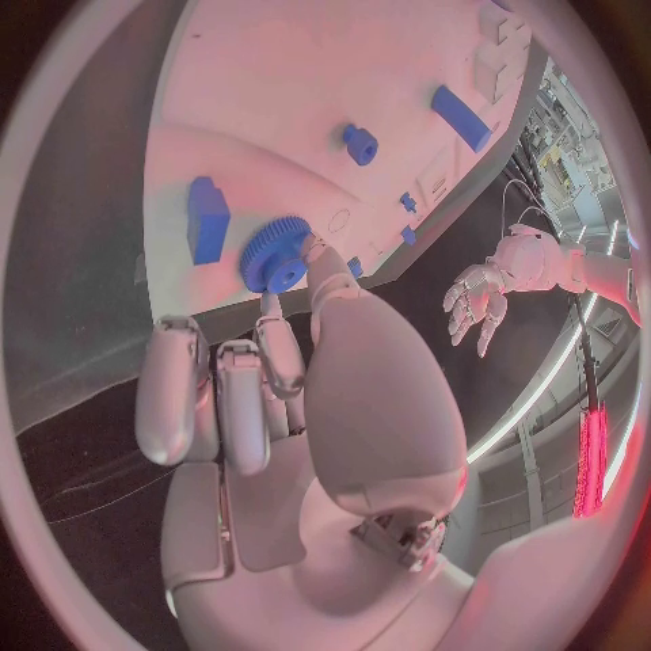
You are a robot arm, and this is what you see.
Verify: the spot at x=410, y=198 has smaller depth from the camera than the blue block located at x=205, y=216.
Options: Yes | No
No
